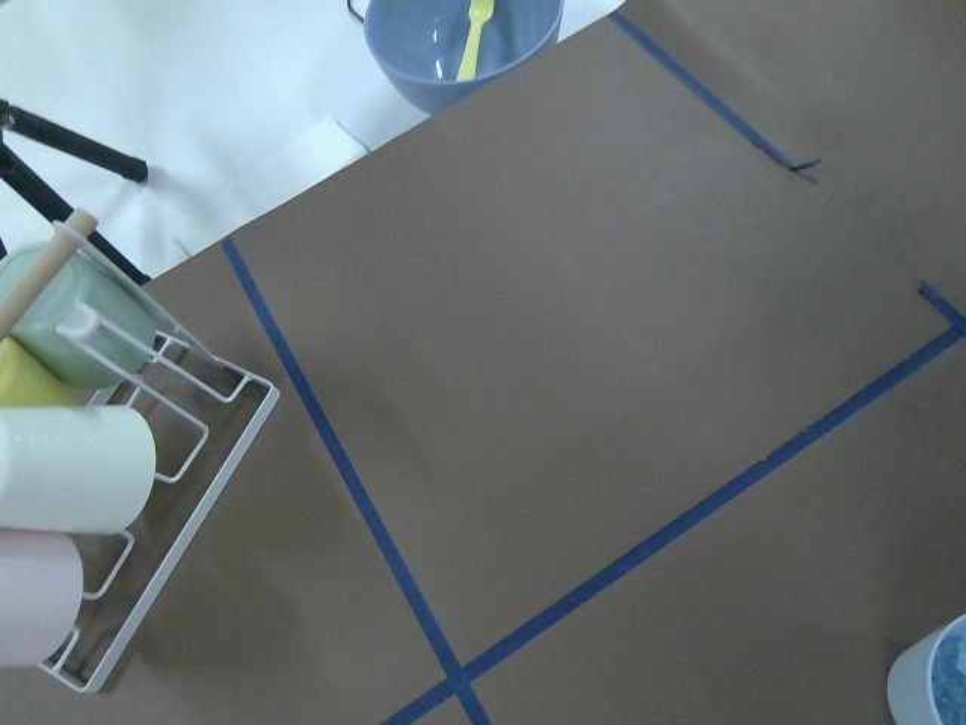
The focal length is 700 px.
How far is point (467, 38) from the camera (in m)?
0.735
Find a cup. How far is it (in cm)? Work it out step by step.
Pixel: (76, 464)
Edge pixels: (77, 407), (77, 532)
Size in the image = 532 − 407 = 125 px
Real size ≈ 7.0 cm
Distance = focal length × real size / size in the image = 700 × 7.0 / 125 = 39.2 cm
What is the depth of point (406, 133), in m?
0.610
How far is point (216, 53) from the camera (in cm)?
84.6
